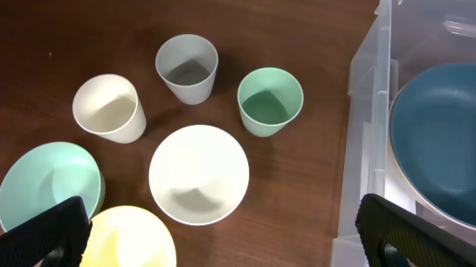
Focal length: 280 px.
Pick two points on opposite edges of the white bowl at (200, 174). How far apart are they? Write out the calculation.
Actual size ≈ 12.1 cm
Edge pixels: (148, 175), (248, 175)
Size in the image = 248 − 148 = 100 px
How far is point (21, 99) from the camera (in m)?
0.428
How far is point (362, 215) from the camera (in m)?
0.094
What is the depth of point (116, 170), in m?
0.389
